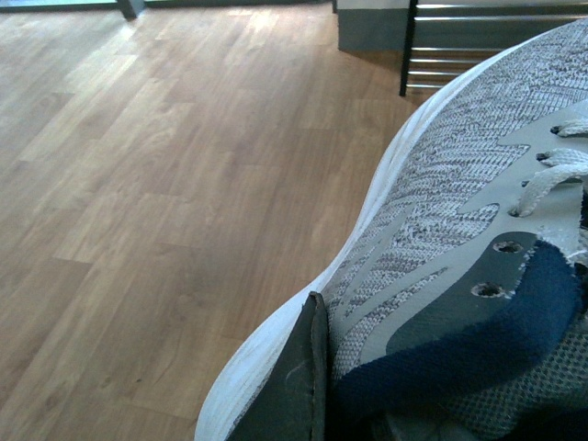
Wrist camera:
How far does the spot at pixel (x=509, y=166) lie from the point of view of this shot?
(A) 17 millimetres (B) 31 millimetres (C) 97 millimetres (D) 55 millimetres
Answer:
C
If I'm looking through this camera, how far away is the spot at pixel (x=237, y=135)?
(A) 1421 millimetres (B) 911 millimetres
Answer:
B
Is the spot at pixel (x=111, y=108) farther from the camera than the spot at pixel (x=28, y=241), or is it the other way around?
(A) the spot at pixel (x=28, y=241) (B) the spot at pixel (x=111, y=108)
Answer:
B
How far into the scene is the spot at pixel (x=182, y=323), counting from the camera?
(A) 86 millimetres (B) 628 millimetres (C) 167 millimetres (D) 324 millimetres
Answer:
B
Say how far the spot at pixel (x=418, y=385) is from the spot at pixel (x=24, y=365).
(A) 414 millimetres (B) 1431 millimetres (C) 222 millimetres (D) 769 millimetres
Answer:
D
